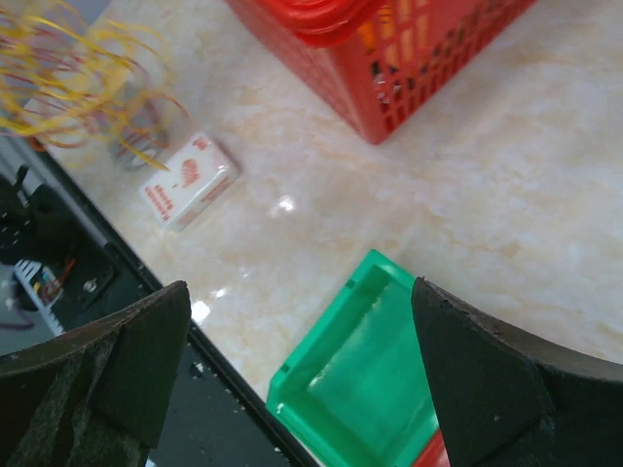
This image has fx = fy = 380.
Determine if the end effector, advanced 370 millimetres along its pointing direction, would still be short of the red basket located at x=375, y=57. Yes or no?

no

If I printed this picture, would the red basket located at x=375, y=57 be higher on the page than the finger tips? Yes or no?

yes

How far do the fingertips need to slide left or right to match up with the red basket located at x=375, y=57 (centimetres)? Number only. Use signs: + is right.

4.8

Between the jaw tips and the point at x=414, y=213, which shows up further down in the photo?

the jaw tips

